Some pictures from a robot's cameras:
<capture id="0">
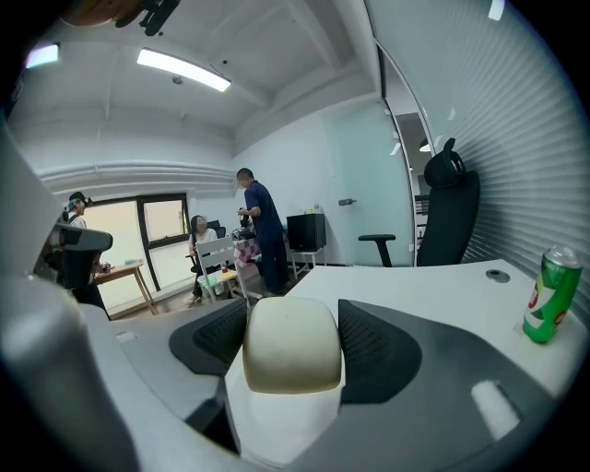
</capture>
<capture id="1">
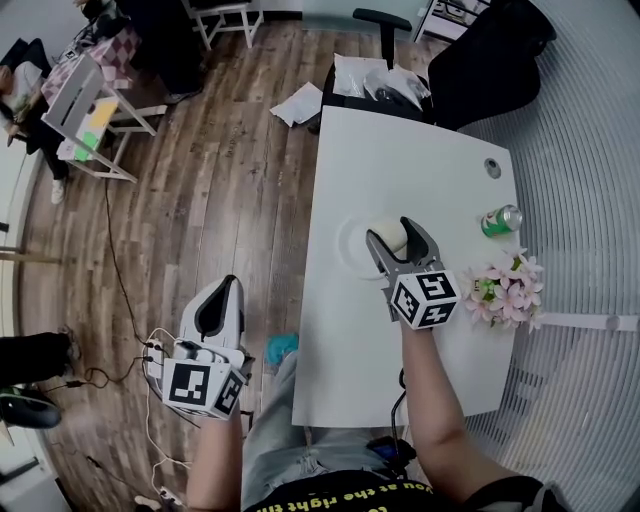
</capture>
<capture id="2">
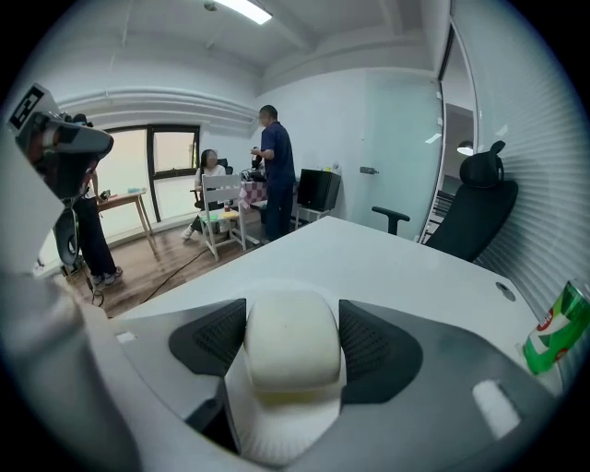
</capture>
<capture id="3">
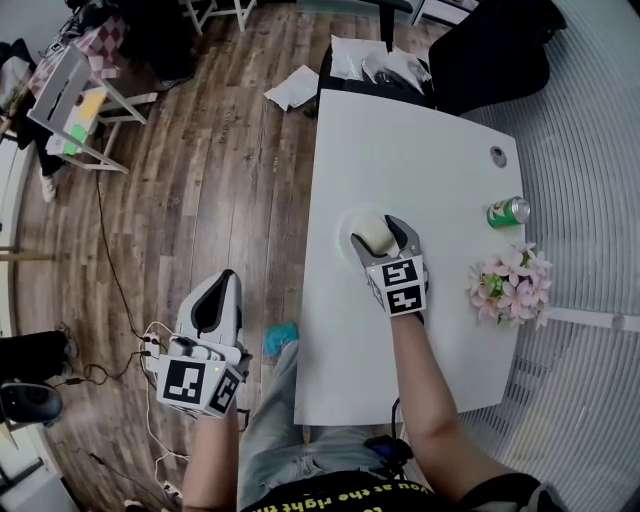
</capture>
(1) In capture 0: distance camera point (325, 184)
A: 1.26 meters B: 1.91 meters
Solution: B
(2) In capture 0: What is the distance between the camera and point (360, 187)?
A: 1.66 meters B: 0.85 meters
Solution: A
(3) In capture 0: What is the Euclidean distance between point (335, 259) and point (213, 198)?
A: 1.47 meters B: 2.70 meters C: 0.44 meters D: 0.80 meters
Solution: B
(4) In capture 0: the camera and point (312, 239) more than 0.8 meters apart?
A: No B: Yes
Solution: B
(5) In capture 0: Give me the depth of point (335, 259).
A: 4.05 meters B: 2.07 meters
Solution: B
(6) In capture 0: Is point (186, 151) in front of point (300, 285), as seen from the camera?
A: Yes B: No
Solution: B
